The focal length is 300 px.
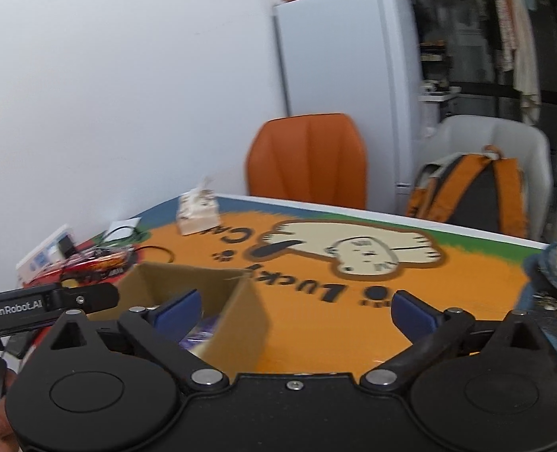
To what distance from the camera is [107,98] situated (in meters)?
0.692

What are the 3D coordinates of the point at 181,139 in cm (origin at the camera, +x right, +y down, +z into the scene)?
(-32.2, -28.4, 92.1)

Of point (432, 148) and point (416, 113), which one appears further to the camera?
point (416, 113)

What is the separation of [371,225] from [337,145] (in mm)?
619

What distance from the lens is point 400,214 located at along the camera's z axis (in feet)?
3.823

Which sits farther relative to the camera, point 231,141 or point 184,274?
point 231,141

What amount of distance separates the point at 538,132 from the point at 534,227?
283 mm

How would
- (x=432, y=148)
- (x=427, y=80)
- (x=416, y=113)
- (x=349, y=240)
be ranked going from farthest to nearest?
1. (x=427, y=80)
2. (x=416, y=113)
3. (x=432, y=148)
4. (x=349, y=240)

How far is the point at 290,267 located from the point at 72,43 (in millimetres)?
820

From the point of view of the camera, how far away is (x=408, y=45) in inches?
38.07

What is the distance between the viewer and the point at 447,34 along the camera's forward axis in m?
2.230

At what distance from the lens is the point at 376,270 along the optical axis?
1.377 ft

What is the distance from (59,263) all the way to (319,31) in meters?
1.172

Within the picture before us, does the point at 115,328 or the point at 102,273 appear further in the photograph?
the point at 102,273

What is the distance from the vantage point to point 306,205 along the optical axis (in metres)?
0.679

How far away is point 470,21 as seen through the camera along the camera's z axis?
2.049 metres

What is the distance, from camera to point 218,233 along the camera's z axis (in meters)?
0.618

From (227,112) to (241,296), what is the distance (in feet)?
3.069

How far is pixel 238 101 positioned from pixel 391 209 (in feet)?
2.489

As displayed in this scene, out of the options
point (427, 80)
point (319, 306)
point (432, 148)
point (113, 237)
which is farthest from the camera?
point (427, 80)

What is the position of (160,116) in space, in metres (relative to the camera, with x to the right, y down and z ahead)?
(-0.376, -0.343, 0.843)

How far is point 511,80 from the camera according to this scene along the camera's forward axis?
172.5 centimetres

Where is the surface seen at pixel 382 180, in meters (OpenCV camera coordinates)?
(0.420, -0.183, 1.147)
